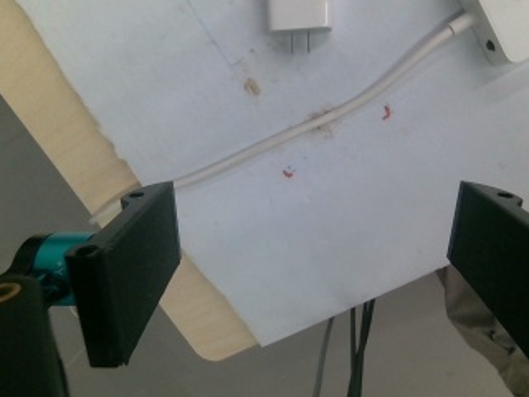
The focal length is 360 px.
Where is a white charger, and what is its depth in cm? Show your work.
Pixel: (291, 17)
Edges: (270, 26), (331, 26)
Span in pixels = 331 - 270 = 61 px
True span ≈ 4.5 cm
Depth = focal length · true span / span in pixels = 360 · 4.5 / 61 = 26.6 cm
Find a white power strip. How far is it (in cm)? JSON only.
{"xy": [523, 25], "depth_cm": 23.5}
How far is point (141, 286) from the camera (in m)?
0.082
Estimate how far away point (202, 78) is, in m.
0.306
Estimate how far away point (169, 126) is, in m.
0.322
